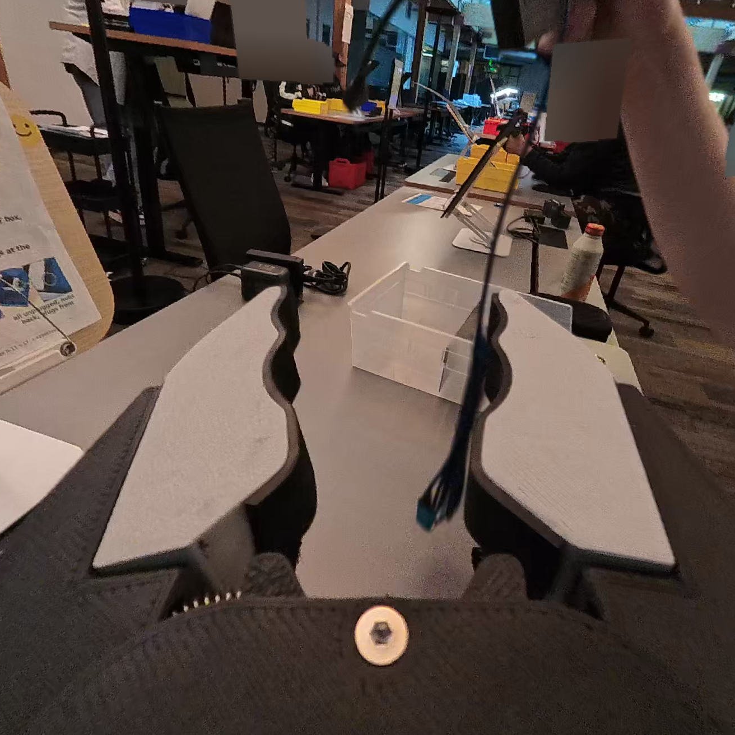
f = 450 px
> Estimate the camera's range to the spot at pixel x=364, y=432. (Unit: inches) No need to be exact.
21in.
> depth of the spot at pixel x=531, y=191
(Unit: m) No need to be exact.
2.09m.
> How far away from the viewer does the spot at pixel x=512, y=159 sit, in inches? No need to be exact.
83in.
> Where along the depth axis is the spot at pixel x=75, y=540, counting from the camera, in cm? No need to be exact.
7cm.
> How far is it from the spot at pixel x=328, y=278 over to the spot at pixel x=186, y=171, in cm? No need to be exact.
40cm.
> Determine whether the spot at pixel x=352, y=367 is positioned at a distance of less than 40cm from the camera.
Nope.
